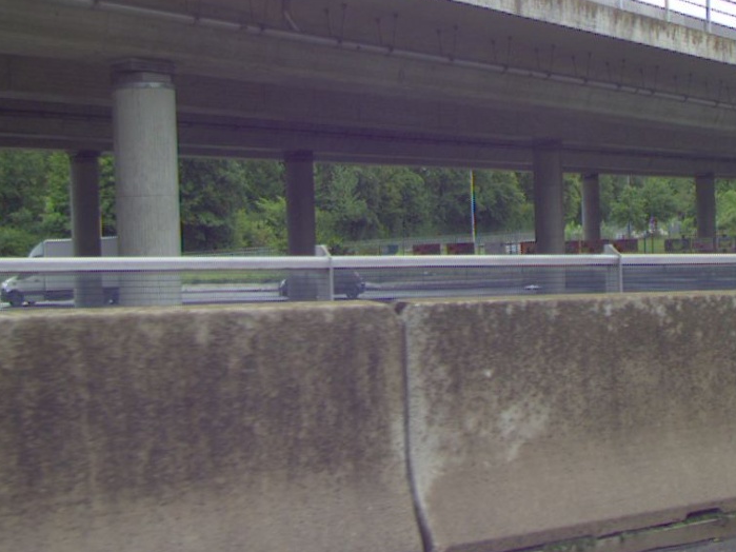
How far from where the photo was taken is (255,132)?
4064 centimetres

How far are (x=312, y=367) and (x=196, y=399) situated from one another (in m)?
0.48

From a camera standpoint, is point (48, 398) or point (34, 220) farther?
point (34, 220)

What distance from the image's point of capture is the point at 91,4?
644 inches

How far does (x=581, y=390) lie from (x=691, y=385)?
2.32ft

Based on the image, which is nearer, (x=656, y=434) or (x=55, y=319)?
(x=55, y=319)

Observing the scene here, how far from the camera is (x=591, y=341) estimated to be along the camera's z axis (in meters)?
4.79

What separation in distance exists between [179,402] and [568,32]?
2252 centimetres

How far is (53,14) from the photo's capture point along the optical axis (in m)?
17.5

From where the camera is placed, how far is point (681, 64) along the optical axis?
3020 cm

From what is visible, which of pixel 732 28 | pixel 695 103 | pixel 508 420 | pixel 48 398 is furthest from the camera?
pixel 695 103

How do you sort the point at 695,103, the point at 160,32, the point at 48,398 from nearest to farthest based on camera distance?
the point at 48,398 < the point at 160,32 < the point at 695,103

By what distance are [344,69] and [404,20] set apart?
5.53 ft

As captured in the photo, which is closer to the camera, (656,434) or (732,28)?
(656,434)

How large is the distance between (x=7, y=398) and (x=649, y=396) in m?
2.96

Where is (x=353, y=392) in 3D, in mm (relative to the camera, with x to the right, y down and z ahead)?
(-60, 438, 4117)

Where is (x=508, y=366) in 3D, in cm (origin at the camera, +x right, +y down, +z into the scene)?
(61, 37, 455)

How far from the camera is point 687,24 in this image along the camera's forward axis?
2674cm

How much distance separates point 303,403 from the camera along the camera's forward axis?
13.1ft

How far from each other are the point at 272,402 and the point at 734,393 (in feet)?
8.42

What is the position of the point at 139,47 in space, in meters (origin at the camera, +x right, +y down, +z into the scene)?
(-4.22, -4.05, 18.96)

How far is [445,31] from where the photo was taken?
23761mm

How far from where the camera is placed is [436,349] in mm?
4353
